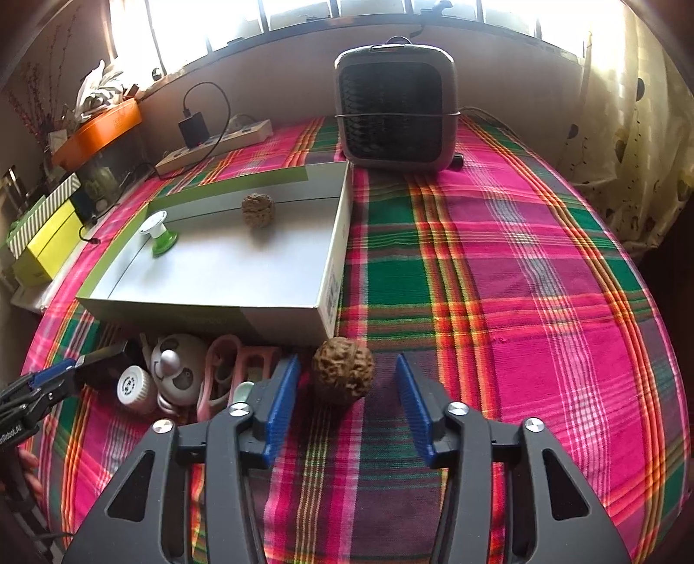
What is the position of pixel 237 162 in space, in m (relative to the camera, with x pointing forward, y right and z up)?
(0.344, -0.161, 0.191)

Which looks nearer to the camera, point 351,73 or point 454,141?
point 351,73

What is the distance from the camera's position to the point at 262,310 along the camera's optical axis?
0.377ft

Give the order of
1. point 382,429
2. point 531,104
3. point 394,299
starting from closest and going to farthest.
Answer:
1. point 382,429
2. point 394,299
3. point 531,104

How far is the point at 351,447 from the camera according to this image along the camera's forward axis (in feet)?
0.342

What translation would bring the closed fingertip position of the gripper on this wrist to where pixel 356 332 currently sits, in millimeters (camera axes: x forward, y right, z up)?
(13, 5, 14)

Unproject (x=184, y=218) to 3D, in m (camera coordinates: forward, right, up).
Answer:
(0.255, -0.182, 0.082)

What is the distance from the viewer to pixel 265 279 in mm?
175

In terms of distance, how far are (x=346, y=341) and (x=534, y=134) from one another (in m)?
0.626

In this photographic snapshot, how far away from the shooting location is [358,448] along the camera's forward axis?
0.341 ft

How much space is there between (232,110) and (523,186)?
55.9cm

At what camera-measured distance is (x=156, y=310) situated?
132 millimetres

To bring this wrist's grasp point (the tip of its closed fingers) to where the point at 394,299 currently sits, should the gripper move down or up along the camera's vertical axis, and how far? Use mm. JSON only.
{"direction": "up", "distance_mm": 32}

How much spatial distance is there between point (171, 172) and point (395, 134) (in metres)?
0.453

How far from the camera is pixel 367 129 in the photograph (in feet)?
0.716

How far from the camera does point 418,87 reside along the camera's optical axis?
17.2 centimetres

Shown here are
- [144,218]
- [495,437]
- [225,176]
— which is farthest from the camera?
[225,176]

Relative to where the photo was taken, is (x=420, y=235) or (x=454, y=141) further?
(x=454, y=141)

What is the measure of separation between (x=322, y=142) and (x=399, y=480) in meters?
0.392

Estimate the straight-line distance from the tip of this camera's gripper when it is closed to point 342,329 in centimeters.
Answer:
2.2

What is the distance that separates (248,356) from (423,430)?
0.086 m

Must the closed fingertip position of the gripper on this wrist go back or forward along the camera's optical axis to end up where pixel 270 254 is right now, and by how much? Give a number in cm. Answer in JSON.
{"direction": "forward", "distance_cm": 6.1}

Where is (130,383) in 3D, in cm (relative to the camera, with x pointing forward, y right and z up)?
(11.4, -12.8, -5.5)

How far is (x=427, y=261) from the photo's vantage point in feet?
0.549

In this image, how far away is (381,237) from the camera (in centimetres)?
18.8

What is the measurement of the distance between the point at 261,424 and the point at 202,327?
0.088m

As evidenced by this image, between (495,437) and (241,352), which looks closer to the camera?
(495,437)
